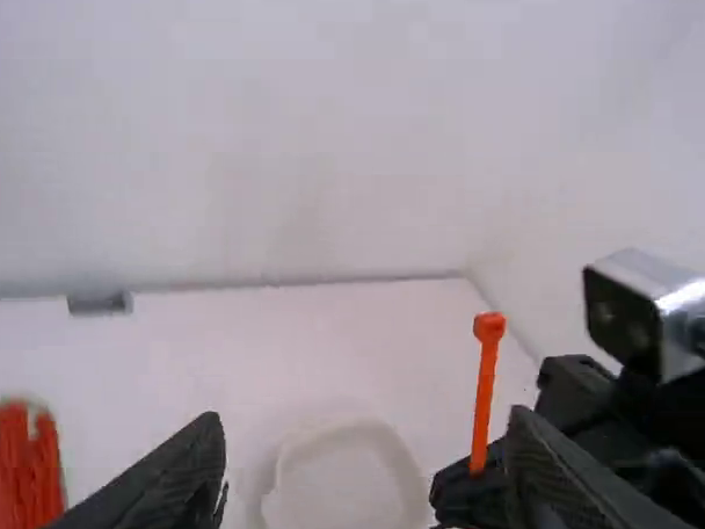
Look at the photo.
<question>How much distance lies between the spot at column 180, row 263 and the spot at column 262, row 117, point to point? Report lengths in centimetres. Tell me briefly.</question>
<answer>It's about 23.1 centimeters.</answer>
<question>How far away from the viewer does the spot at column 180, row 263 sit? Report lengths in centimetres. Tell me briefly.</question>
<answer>Its depth is about 60.6 centimeters.</answer>
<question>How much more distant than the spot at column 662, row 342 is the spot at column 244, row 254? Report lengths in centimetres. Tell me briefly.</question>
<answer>Roughly 51.3 centimeters.</answer>
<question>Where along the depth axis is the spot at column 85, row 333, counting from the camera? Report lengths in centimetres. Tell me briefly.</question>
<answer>Maybe 46.0 centimeters.</answer>
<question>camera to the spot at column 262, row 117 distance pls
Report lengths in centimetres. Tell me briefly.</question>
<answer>About 50.2 centimeters.</answer>
